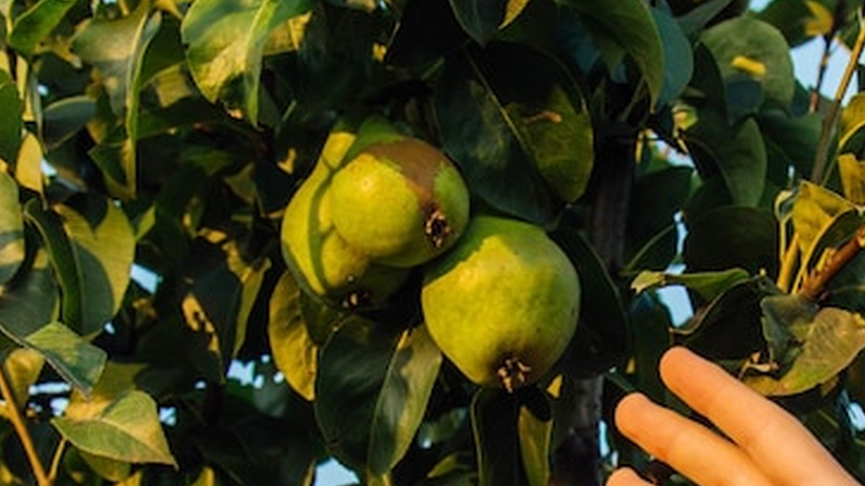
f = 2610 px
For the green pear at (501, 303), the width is 7 cm.
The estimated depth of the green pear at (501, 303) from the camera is 105 cm.
